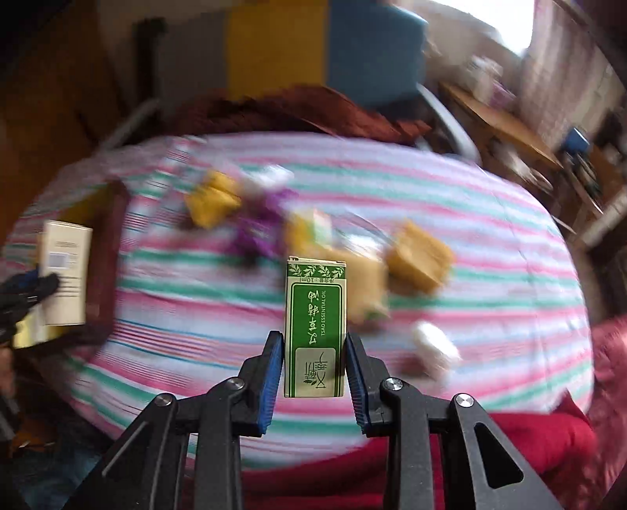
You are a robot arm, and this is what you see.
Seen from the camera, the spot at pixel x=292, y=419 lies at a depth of 20.1 cm.
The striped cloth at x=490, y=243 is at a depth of 31.5 cm.
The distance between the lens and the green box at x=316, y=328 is 11.0 cm.
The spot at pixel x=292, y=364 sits 10.6 cm from the camera.
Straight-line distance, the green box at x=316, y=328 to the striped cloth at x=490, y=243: 36.3 cm.
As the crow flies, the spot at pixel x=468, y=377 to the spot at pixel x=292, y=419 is 20.3 cm.
